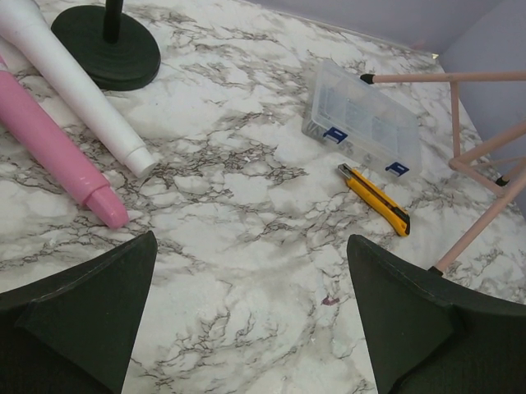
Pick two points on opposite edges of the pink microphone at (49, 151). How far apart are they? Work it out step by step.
True size ~ 3.2 cm
Edge pixels: (38, 161), (67, 136)
Apparent size = sqrt((67 - 38)**2 + (161 - 136)**2) = 38 px
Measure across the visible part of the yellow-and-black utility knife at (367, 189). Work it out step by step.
True size ~ 14.1 cm
Edge pixels: (341, 164), (409, 230)
Apparent size = sqrt((409 - 341)**2 + (230 - 164)**2) = 95 px
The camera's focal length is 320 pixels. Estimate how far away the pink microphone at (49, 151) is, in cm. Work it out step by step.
Distance = focal length * true size / apparent size = 320 * 3.2 / 38 = 26.9 cm
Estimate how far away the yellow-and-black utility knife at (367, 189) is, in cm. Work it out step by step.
Distance = focal length * true size / apparent size = 320 * 14.1 / 95 = 47.5 cm
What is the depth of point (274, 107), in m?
0.470
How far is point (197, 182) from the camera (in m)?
0.362
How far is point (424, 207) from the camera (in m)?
0.541
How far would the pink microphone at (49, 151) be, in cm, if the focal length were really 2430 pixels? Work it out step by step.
Distance = focal length * true size / apparent size = 2430 * 3.2 / 38 = 204.6 cm
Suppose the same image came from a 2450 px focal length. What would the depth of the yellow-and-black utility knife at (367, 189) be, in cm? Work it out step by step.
Distance = focal length * true size / apparent size = 2450 * 14.1 / 95 = 363.6 cm
